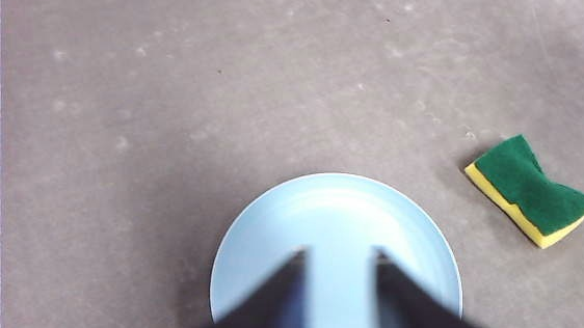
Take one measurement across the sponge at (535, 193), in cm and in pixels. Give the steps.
Physical span ≈ 10.5 cm
Edges: (491, 148), (572, 230)
Apparent span = √((572 − 491)² + (230 − 148)²) = 115 px
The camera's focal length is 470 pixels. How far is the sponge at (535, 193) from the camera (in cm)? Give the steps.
Depth = focal length × physical span / apparent span = 470 × 10.5 / 115 = 42.9 cm
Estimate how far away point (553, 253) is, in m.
0.45
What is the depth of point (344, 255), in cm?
41.7
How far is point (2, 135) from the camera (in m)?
0.45
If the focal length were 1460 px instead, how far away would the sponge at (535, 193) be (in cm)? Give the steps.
Depth = focal length × physical span / apparent span = 1460 × 10.5 / 115 = 133.3 cm
